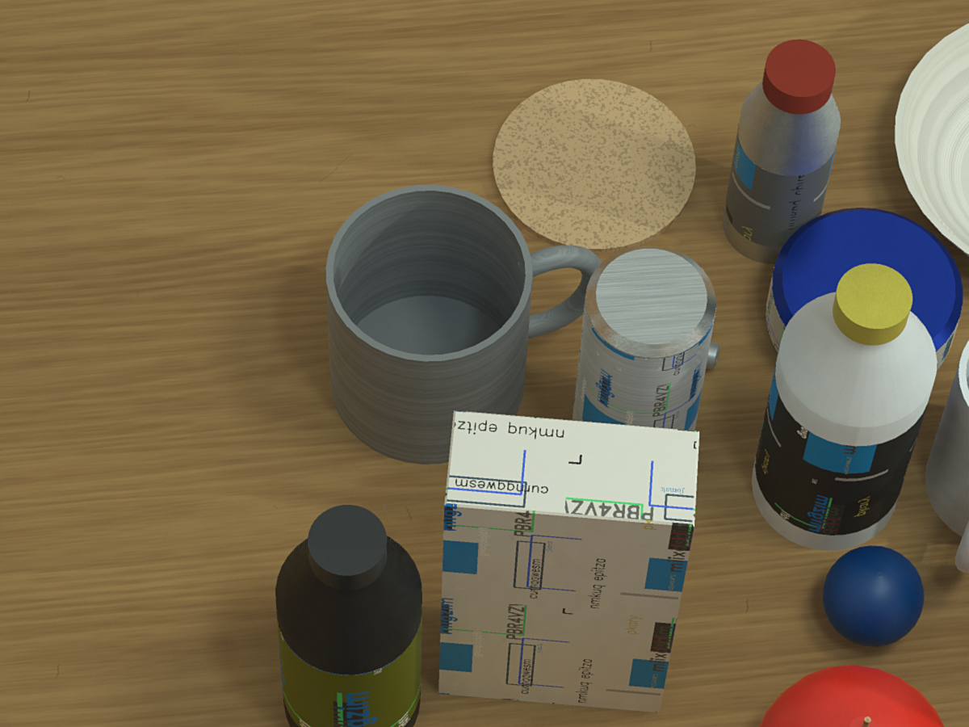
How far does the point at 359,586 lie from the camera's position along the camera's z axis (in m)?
1.172

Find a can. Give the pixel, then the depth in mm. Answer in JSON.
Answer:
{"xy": [644, 340], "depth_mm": 1235}

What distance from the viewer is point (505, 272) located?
134.2 cm

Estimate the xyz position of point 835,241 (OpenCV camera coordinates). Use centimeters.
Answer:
(15.7, -5.5, 137.7)

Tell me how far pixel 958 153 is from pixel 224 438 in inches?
14.50

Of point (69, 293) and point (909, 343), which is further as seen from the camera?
point (69, 293)

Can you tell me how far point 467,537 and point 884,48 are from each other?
421 mm

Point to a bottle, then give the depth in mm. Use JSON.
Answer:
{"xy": [844, 412], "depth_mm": 1240}

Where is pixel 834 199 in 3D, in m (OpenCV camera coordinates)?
(0.162, -0.076, 1.430)

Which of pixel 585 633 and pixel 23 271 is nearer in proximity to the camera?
pixel 585 633

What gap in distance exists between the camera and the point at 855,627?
129.1 centimetres

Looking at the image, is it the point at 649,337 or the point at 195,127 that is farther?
the point at 195,127

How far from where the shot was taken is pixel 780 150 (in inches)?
52.54

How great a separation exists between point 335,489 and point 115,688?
0.131m

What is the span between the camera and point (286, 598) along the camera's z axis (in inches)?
47.22

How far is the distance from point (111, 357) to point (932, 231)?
0.380 metres

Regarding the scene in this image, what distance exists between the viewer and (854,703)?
4.018 feet

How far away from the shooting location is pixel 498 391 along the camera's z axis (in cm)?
132.5

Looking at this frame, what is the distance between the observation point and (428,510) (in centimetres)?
134.5
